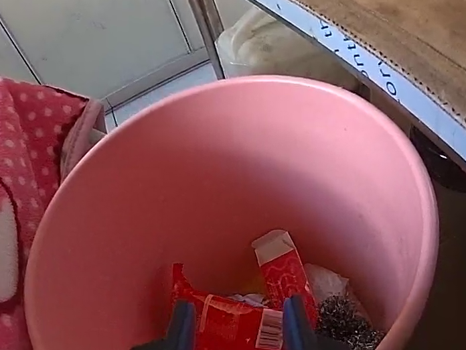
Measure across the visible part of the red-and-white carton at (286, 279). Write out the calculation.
Real span ≈ 3.9 cm
Opposite edges: (263, 288), (305, 273)
Span in the image = √((305 − 263)² + (288 − 273)²) = 45 px
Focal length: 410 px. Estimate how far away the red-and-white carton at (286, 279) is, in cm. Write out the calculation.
Distance = focal length × real span ÷ span in the image = 410 × 3.9 ÷ 45 = 35.5 cm
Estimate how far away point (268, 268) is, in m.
0.356
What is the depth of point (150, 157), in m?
0.288
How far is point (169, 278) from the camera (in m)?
0.331
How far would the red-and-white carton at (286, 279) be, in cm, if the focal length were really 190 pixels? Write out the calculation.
Distance = focal length × real span ÷ span in the image = 190 × 3.9 ÷ 45 = 16.5 cm
